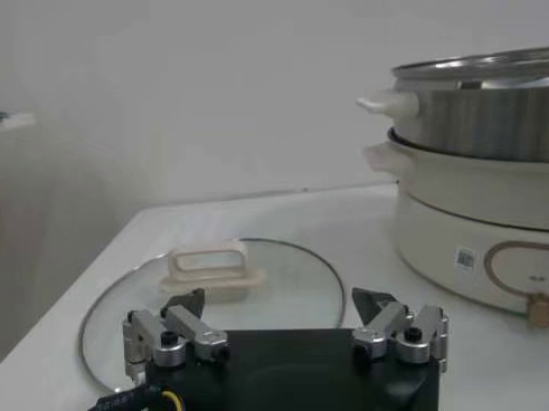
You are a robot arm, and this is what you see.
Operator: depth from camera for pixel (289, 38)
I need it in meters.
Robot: roughly 0.623 meters
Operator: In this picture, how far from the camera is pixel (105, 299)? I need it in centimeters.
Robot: roughly 42.3 centimeters
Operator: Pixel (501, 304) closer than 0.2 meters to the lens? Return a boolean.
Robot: false
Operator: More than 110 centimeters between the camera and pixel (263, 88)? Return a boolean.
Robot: false
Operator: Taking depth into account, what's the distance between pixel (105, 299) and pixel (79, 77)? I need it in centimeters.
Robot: roughly 42.9 centimeters
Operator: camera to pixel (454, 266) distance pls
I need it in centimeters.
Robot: roughly 35.2 centimeters
